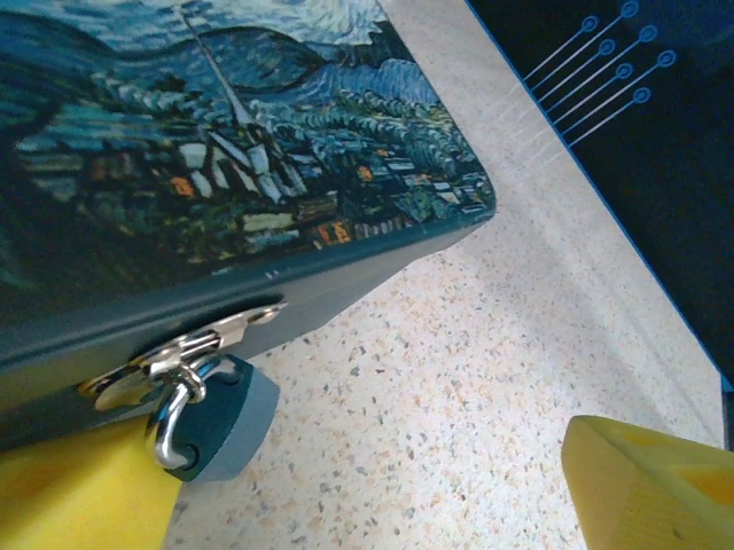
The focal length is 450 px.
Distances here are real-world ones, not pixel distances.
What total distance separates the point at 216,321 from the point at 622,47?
639 millimetres

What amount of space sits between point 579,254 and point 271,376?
32.3cm

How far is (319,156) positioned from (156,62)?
0.091 ft

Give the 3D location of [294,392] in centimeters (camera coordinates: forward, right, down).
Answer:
(13.7, -2.2, 3.6)

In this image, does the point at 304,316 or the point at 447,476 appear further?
the point at 447,476

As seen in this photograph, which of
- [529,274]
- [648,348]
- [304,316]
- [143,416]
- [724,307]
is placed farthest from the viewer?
[724,307]

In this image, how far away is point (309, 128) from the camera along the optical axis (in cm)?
7.8

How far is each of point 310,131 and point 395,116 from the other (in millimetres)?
27

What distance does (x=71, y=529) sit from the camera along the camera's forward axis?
0.199 feet

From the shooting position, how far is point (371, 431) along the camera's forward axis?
149mm

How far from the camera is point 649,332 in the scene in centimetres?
39.9

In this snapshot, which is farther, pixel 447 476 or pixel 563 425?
pixel 563 425

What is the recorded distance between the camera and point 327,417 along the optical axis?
0.141 m

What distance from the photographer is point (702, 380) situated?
0.435 m

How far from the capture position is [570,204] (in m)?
0.433

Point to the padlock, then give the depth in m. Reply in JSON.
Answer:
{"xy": [224, 418], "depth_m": 0.084}

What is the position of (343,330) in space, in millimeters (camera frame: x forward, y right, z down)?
(163, -9, 20)

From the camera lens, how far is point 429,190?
0.306 feet

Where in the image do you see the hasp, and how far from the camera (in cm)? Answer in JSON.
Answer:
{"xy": [185, 350], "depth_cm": 6.8}
